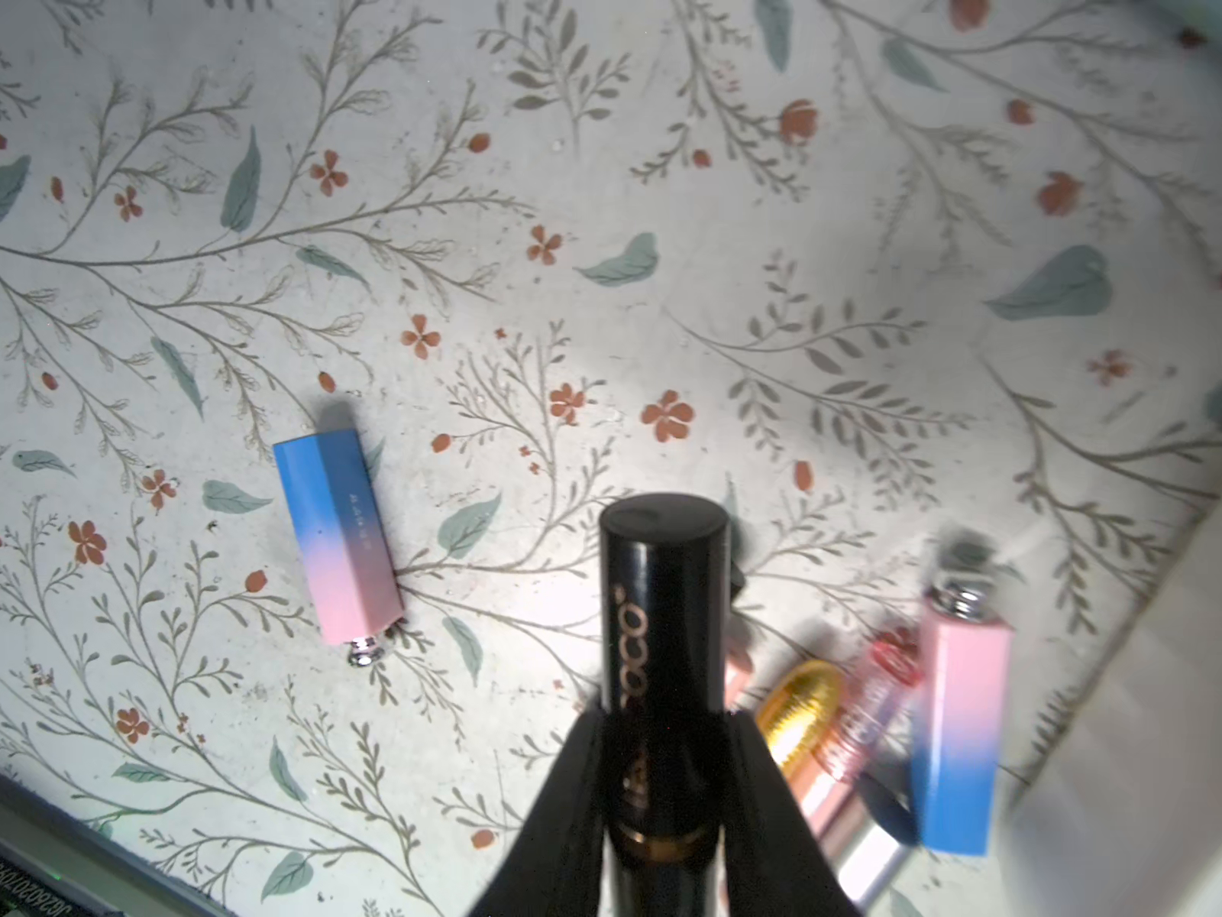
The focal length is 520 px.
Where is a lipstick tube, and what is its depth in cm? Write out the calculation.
Position in the image: (666, 533)
Endpoints: (603, 706), (723, 704)
Size in the image = sqrt((723 - 603)^2 + (706 - 704)^2) = 120 px
Actual size ≈ 1.9 cm
Distance from the camera = focal length * actual size / size in the image = 520 * 1.9 / 120 = 8.2 cm
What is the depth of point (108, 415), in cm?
20.7
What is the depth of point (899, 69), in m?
0.151
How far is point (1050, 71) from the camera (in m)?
0.145
